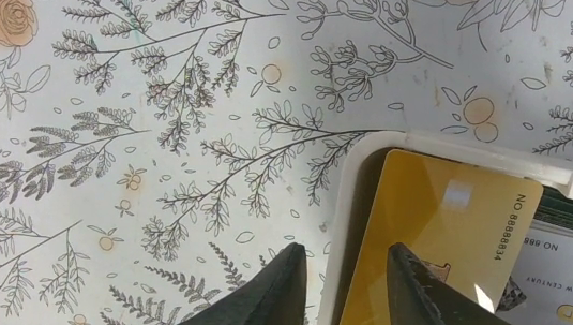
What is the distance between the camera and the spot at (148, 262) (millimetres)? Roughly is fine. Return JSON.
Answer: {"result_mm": 261}
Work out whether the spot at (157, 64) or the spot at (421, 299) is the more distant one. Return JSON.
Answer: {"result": "spot at (157, 64)"}
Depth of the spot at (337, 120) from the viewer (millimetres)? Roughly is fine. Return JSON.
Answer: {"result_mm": 212}
